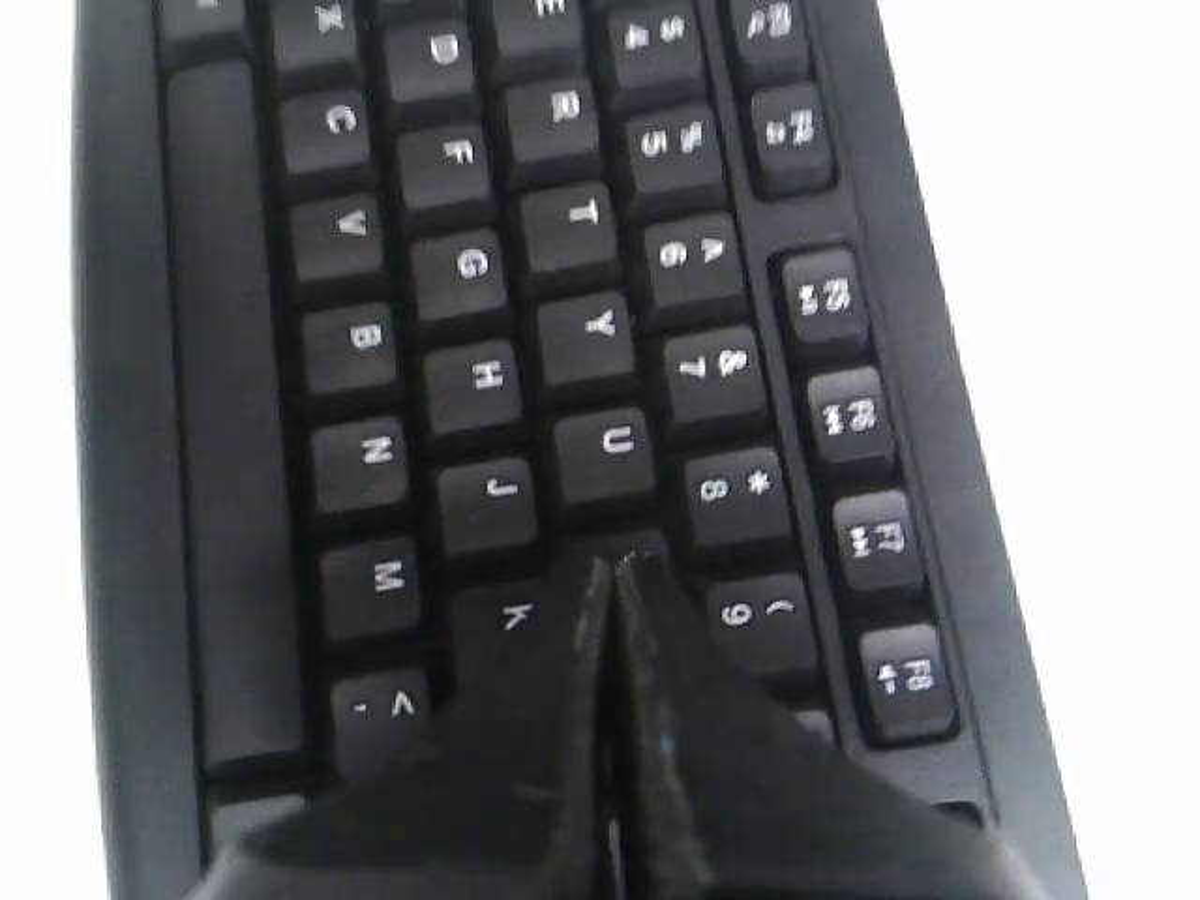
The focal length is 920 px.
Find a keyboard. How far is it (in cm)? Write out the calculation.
Pixel: (471, 282)
Opposite edges: (85, 450), (978, 448)
Span in the image = √((978 - 85)² + (450 - 448)²) = 893 px
Physical span ≈ 14.2 cm
Distance from the camera = focal length · physical span / span in the image = 920 · 14.2 / 893 = 14.6 cm
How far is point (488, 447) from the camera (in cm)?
14.4
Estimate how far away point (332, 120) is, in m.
0.155
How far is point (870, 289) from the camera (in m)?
0.146
